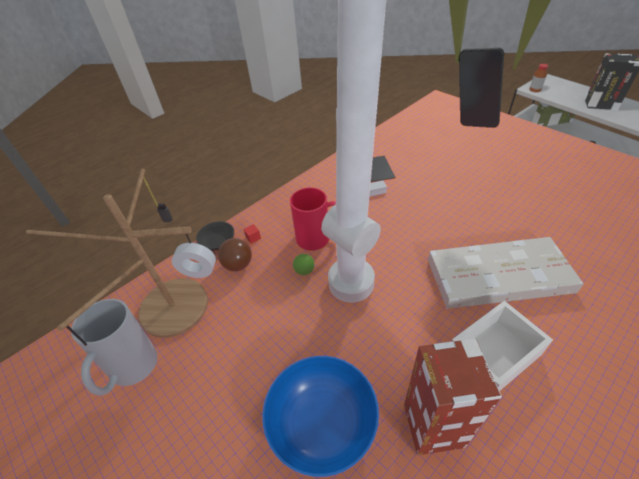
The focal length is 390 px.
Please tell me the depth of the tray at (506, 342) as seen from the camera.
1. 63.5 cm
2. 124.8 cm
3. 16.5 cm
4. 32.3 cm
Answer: 1
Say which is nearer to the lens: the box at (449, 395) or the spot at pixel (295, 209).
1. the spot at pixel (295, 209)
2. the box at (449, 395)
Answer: 2
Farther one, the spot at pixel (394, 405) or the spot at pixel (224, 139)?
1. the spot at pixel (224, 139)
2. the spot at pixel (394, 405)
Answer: 1
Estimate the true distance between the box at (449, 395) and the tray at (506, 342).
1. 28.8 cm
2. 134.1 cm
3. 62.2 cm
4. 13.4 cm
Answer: 1
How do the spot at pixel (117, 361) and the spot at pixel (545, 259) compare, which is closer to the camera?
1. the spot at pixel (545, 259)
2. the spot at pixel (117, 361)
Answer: 2
